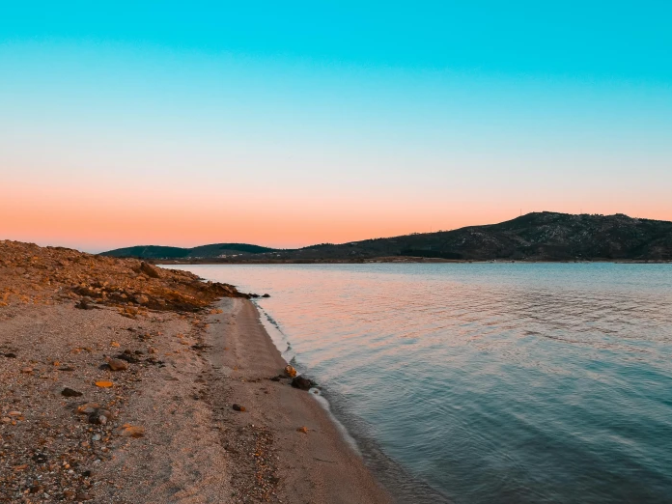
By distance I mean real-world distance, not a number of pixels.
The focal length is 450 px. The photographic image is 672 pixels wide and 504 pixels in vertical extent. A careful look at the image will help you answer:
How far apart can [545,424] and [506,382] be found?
4.56 m

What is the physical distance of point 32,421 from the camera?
368 inches

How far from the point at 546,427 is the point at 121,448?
11.8 meters

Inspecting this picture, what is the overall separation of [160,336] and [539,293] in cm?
6031

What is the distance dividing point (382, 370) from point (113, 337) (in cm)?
1175

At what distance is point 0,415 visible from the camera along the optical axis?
927 centimetres

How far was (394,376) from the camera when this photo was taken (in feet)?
64.2

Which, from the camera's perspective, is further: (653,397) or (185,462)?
(653,397)

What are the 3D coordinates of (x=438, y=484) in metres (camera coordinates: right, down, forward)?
(2.34, 5.29, 10.24)

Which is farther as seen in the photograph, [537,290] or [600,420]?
[537,290]

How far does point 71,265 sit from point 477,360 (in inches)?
1207

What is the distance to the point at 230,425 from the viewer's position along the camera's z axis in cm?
1183

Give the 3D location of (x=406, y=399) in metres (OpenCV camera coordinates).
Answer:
(2.55, 5.37, 16.40)

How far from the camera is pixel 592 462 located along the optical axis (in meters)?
11.4

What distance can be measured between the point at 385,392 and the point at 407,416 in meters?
2.66

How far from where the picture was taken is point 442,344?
88.2ft

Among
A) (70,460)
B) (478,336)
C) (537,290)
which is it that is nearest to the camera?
(70,460)

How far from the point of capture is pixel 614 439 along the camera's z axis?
12.7 m

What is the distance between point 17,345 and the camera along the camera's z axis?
48.1ft

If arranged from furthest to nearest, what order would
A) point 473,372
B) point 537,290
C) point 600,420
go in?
1. point 537,290
2. point 473,372
3. point 600,420

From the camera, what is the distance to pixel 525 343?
2743 cm

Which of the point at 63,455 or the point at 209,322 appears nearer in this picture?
the point at 63,455

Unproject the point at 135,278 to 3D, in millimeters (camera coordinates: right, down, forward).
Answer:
(-17426, 2336, 38887)
